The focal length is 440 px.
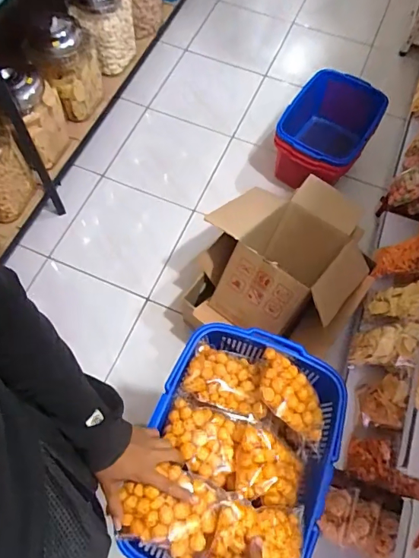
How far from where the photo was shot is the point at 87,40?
1.525 meters

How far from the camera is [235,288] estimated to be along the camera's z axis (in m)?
1.262

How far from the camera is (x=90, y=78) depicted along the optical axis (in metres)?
1.606

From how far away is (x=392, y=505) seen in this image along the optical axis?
3.751 feet

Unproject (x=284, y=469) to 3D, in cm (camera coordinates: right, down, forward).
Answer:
(11.8, 30.0, 69.4)

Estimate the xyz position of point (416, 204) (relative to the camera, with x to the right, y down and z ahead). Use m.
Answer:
(0.741, -0.269, 1.570)

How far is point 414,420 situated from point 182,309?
2.779ft

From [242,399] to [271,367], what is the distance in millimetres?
73

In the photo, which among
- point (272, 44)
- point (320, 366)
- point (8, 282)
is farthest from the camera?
point (272, 44)

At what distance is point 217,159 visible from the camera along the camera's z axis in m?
2.037

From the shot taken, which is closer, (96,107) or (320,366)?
(320,366)

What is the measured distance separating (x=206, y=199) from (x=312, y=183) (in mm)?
649

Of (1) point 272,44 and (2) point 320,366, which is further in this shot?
(1) point 272,44

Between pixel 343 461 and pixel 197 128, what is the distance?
4.894 feet

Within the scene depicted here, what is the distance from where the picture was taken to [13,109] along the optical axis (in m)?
1.287

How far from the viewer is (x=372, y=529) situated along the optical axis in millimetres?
1101

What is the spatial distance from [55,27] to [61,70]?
7.69 inches

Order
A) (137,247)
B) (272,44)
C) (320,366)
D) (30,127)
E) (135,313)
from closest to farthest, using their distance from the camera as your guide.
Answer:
(320,366)
(30,127)
(135,313)
(137,247)
(272,44)

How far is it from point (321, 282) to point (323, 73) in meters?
0.987

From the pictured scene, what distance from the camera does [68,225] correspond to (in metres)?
1.747

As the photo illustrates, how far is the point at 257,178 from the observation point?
1891 mm

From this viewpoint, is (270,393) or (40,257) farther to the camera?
(40,257)

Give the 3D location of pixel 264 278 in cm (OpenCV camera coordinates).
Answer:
(14.9, -0.3, 119.5)
